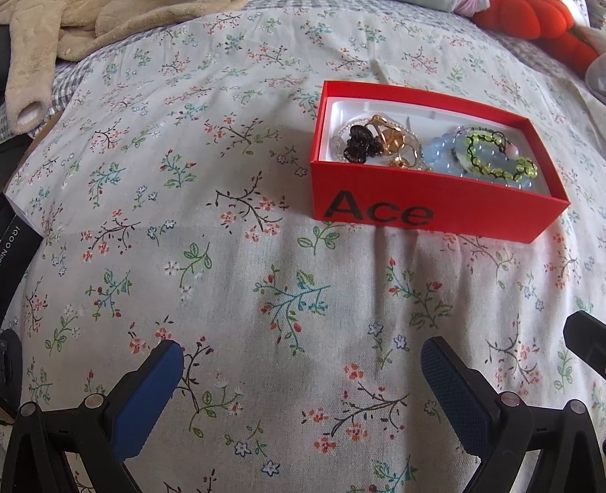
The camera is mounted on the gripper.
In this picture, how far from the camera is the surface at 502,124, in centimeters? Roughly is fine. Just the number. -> 17
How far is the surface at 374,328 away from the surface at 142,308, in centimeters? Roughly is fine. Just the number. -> 15
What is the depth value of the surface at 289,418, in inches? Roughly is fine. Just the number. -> 5
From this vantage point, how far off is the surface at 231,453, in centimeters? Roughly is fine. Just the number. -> 12
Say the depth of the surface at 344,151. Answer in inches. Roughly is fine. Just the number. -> 7
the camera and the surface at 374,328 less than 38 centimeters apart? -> Yep.
